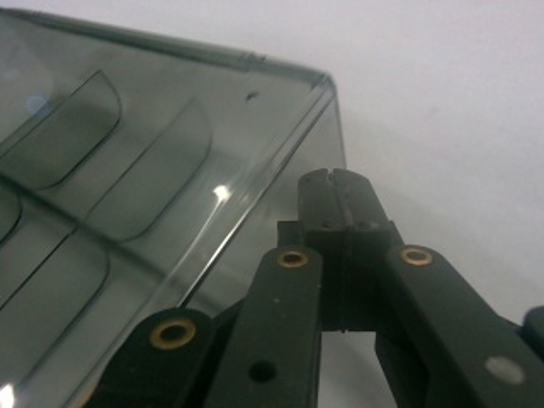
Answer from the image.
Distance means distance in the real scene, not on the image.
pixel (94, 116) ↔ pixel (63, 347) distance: 12 centimetres
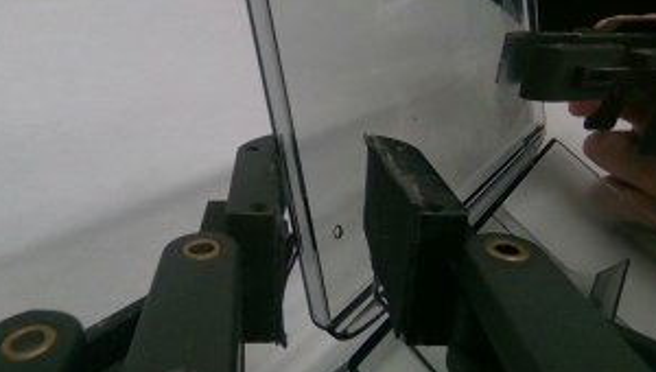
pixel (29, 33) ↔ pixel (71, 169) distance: 7 centimetres
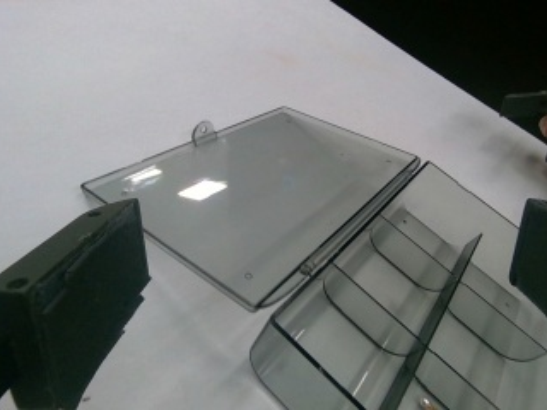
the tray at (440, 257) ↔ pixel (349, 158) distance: 11 centimetres
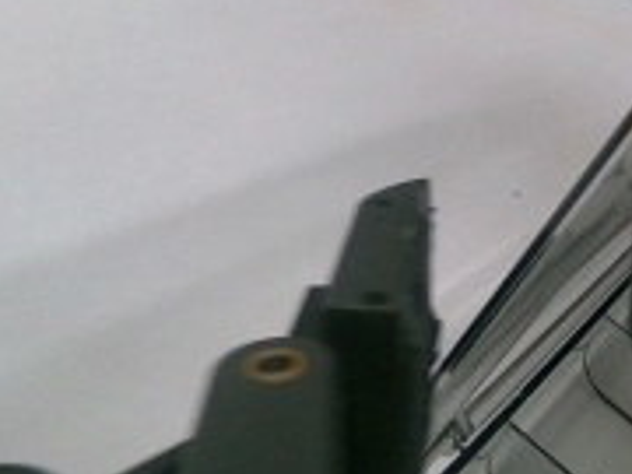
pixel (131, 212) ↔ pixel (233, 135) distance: 5 centimetres
